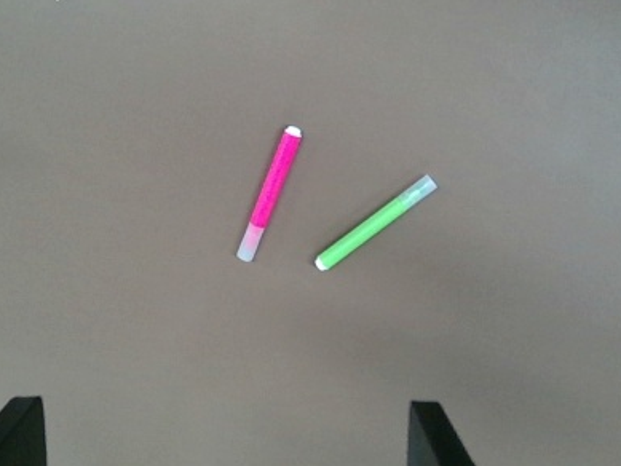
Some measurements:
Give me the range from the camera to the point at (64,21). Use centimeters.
51.8cm
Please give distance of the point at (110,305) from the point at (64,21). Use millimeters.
270mm
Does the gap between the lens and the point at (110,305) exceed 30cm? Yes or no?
Yes
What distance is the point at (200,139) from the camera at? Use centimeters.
55.4cm
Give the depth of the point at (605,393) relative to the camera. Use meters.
0.648m
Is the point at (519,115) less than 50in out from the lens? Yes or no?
Yes
